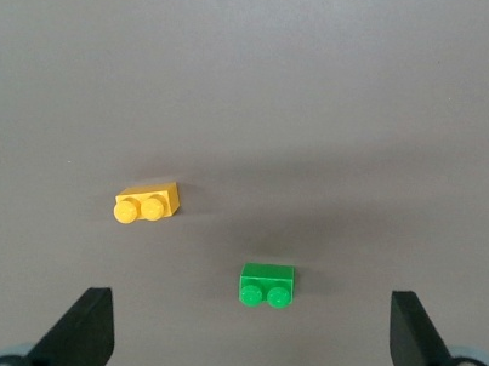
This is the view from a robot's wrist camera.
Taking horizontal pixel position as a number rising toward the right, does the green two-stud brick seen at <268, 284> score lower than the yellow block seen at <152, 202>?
no
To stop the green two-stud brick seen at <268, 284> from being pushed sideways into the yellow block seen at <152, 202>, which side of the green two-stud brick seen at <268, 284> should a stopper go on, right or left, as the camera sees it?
left
